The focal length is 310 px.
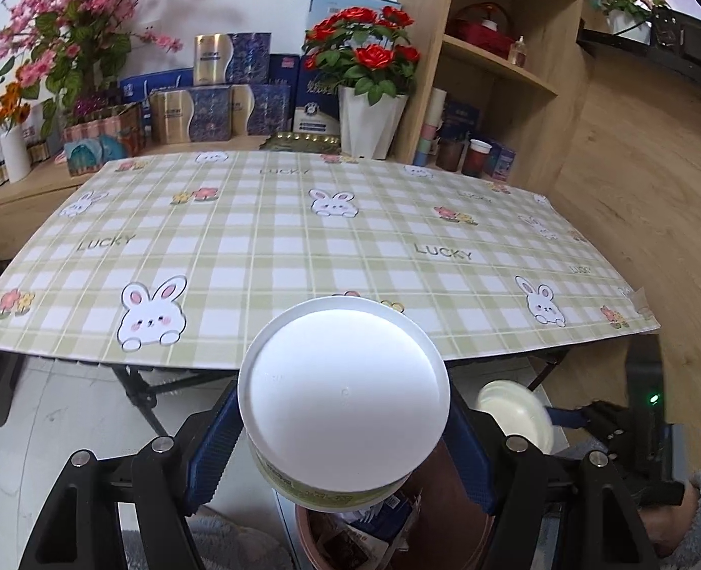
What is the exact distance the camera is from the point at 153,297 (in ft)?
0.869

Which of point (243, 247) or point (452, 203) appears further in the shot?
point (452, 203)

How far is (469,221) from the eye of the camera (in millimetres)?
526

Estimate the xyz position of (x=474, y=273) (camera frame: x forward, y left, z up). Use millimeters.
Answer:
(394, -167, 17)

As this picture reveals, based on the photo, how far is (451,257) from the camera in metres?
0.412

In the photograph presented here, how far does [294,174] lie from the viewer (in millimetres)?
542

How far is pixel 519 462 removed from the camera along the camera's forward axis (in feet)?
0.198

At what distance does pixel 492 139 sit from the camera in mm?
944

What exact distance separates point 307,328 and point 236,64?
34.34 inches

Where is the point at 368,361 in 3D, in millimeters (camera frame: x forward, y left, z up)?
(109, -7, -27)

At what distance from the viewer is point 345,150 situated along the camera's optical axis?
77.1 centimetres

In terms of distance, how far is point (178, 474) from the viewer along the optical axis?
0.059 m

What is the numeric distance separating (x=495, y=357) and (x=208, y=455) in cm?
29.4

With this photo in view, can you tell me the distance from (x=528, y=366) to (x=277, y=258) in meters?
0.964

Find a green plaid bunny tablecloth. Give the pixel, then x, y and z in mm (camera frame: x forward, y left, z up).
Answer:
(290, 247), at (362, 70, 44)

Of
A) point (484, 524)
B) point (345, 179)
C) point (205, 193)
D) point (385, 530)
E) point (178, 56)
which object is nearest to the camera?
point (484, 524)

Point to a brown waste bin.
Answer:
(447,565)

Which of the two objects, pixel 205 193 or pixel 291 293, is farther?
pixel 205 193

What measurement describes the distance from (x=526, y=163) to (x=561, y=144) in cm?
14.5

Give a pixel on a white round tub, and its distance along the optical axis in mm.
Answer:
(343, 399), 96 mm
